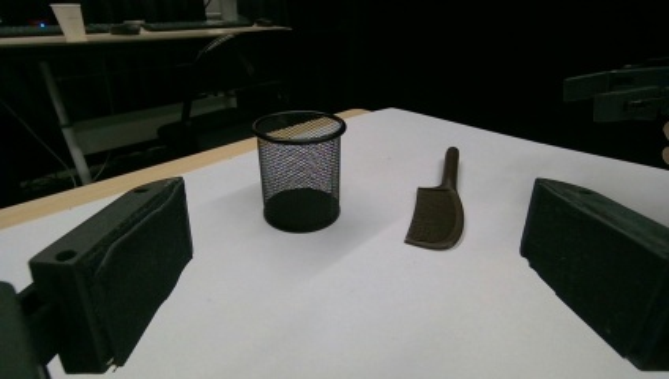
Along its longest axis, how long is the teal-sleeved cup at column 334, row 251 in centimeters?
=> I can't tell, because I don't see any teal-sleeved cup.
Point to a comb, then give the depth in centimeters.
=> column 437, row 213, 36.4 cm
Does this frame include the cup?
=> yes
